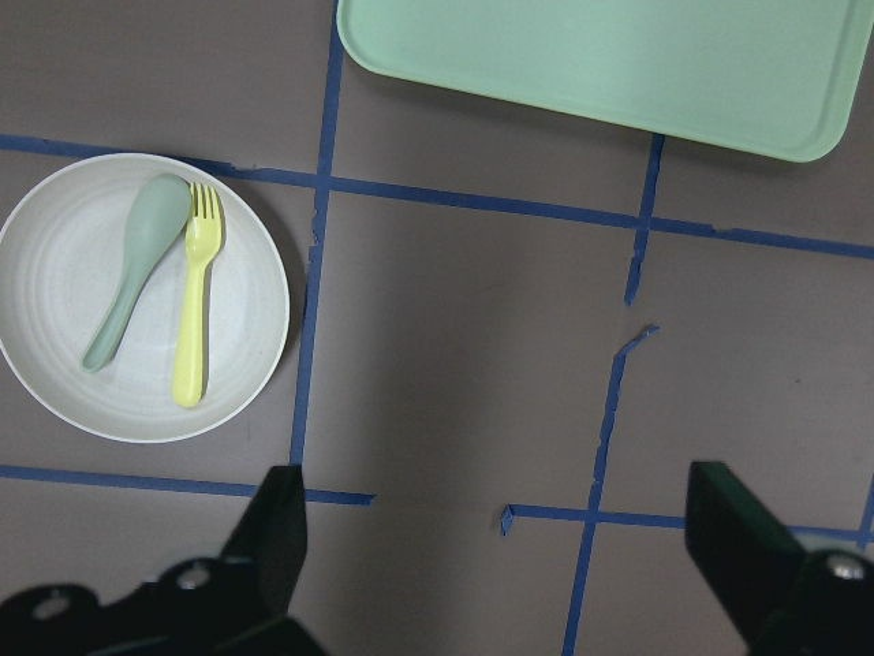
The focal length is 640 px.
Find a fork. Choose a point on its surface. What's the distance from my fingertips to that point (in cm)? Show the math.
Where the fingertips would meet: pixel (494, 481), depth ~ 15.9 cm
Fork: pixel (205, 235), depth ~ 44.0 cm
Forward = object depth - fingertip depth = 44.0 - 15.9 = 28.1 cm
Right of the fingertips ~ -17.9 cm
Down from the fingertips ~ -10.1 cm
Straight-line distance = sqrt(forward**2 + right**2 + down**2) = sqrt(28.1**2 + (-17.9)**2 + (-10.1)**2) = 34.8 cm
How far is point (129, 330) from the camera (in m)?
0.46
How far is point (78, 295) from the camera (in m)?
0.45
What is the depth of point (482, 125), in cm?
45.7
